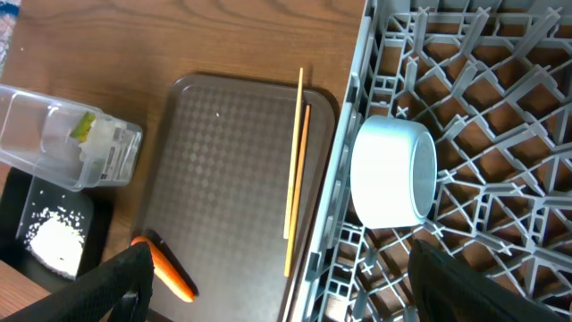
Prompt: Camera's view: is rightward or leftward the way to push the chopstick @ column 307, row 116 so it ends up touching the carrot @ column 177, row 282? Answer in JSON.
Response: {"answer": "leftward"}

Prompt: If paper is unrolled rightward across the image from beyond both, which of the carrot @ column 177, row 282 or the chopstick @ column 307, row 116 vanishes under it first? Answer in JSON.
Response: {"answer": "the carrot"}

